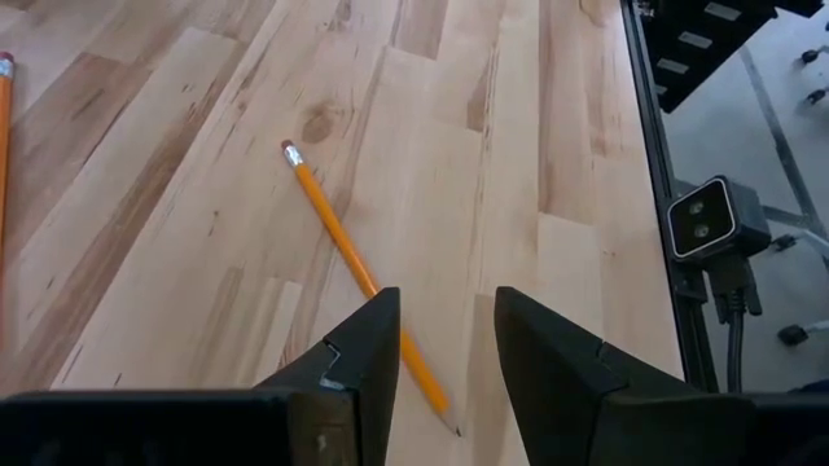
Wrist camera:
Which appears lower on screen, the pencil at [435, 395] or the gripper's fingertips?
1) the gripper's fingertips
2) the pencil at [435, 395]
2) the pencil at [435, 395]
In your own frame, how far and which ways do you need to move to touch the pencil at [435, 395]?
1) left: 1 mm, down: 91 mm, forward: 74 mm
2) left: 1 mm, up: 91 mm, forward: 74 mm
1) left: 1 mm, down: 91 mm, forward: 74 mm
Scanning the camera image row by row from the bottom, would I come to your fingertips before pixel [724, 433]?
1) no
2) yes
1) no
